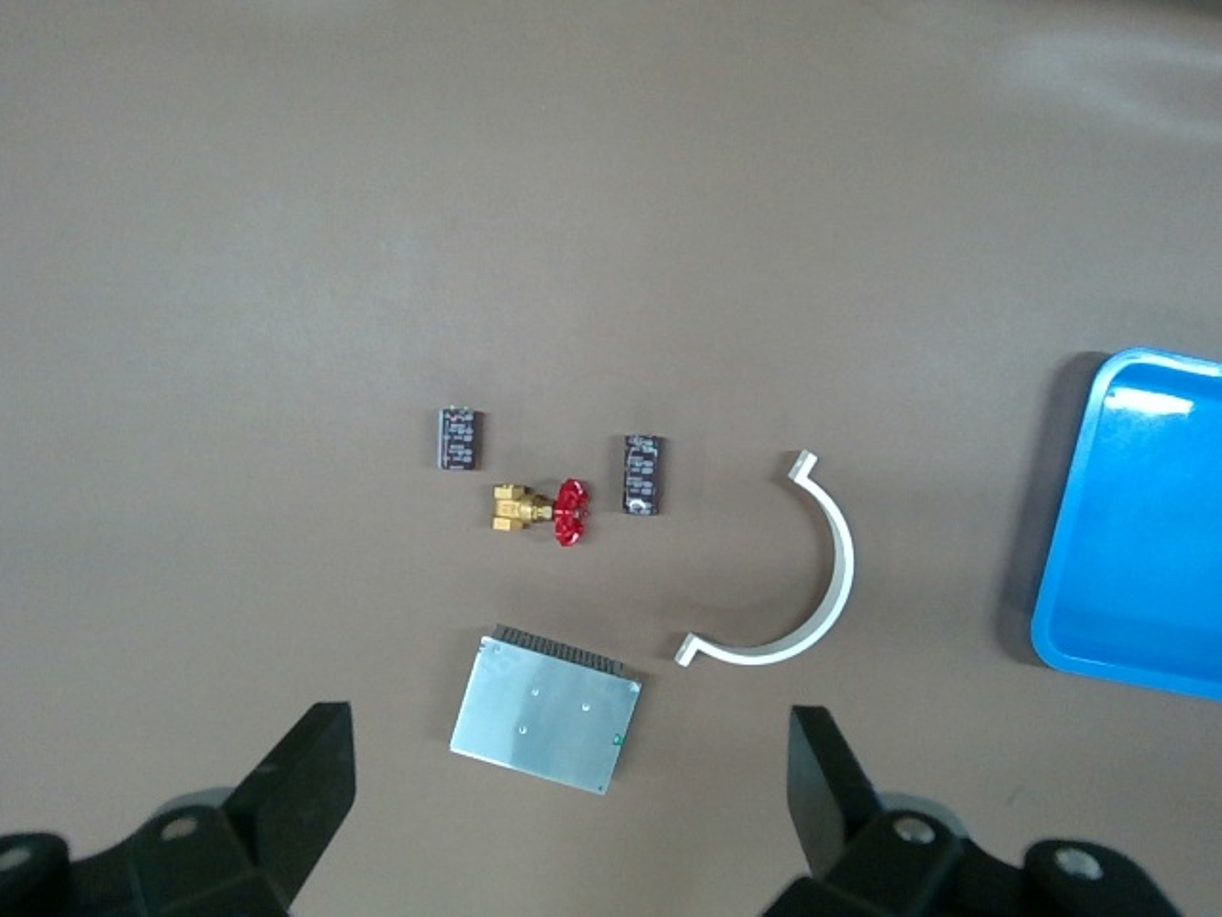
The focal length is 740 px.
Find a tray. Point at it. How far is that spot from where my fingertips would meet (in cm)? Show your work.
Where the fingertips would meet: at (570, 746), depth ≈ 16.4 cm
Tray: at (1131, 591), depth ≈ 61.5 cm
Forward = object depth - fingertip depth = 61.5 - 16.4 = 45.1 cm
Right of the fingertips ≈ 44.1 cm
Down from the fingertips ≈ 4.2 cm
Straight-line distance = √(forward² + right² + down²) = √(45.1² + 44.1² + 4.2²) = 63.2 cm
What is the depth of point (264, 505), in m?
0.599
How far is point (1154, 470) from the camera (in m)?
0.606
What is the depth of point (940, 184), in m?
0.585
